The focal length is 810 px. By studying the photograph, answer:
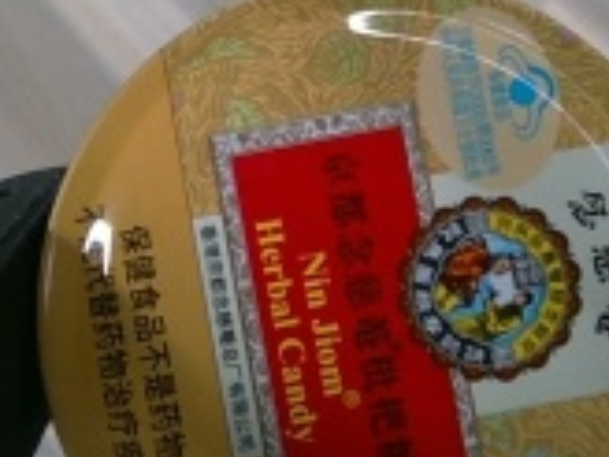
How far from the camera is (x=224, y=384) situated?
0.070 metres

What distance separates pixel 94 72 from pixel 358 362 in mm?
156

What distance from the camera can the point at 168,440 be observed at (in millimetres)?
70

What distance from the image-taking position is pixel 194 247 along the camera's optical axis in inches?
2.75

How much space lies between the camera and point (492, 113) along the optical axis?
0.070 metres

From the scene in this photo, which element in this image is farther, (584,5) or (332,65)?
(584,5)

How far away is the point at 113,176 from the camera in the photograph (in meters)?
0.070

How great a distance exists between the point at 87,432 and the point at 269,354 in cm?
1.7

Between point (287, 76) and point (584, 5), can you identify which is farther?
point (584, 5)

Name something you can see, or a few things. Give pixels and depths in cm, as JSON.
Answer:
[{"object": "round gold candy tin", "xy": [380, 291], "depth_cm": 7.0}]

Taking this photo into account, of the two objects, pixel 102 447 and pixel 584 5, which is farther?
pixel 584 5

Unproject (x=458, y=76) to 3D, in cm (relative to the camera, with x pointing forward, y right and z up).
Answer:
(7.0, 1.3, 1.3)

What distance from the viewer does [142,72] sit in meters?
0.071

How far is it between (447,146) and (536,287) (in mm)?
14

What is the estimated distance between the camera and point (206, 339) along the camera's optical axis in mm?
70

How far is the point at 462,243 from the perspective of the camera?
2.77 inches

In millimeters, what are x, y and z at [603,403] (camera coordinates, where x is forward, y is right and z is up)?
(71, 25, -15)

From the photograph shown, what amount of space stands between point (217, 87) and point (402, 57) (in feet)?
0.054
